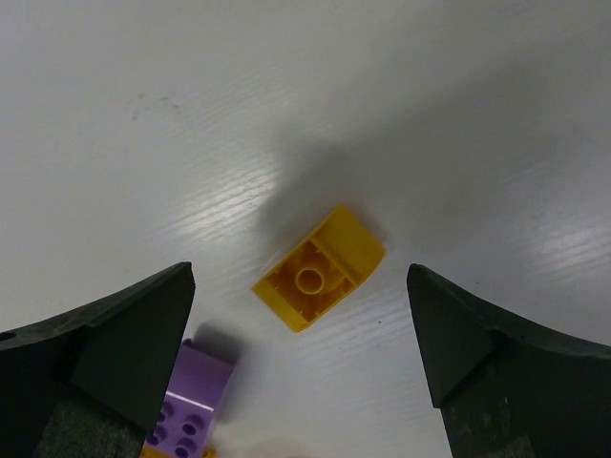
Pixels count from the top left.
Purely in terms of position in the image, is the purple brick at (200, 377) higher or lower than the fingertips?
The purple brick at (200, 377) is lower in the image.
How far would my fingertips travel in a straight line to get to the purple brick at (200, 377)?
It measures 8.1 cm.
